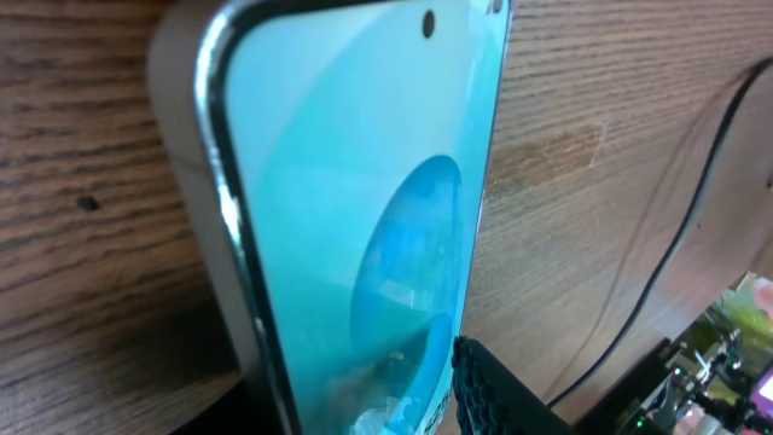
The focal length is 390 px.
What planar nudge makes the fingers point straight at the phone at (x=323, y=97)? A rough figure will do.
Answer:
Left 1 centimeter, up 6 centimeters
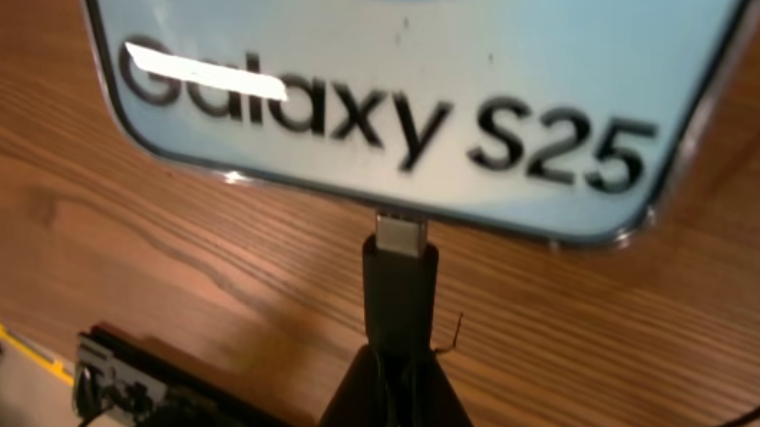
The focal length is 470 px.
What planar nudge makes the fingers point straight at the phone at (x=466, y=80)? A rough figure will do.
Answer:
Right 1 centimeter, up 6 centimeters
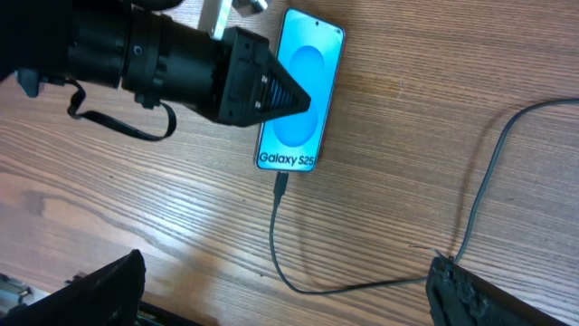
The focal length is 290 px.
What planar nudge makes the fingers point straight at the phone at (x=310, y=46)? A rough figure will do.
Answer:
Right 2 centimeters, up 6 centimeters
